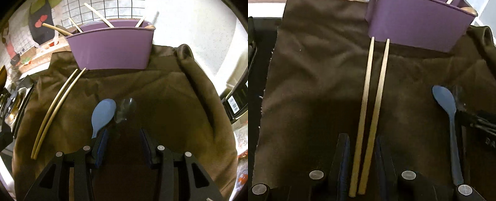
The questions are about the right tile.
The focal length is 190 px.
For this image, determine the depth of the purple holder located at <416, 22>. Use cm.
Its depth is about 28.3cm.

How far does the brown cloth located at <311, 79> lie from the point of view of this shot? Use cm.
Around 21.8cm.

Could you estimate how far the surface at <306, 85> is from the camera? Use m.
Roughly 0.211m.

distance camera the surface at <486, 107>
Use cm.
Roughly 29.1cm from the viewpoint.

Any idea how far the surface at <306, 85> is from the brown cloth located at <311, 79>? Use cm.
Straight line: 1.1cm.

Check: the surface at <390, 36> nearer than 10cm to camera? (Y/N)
N.

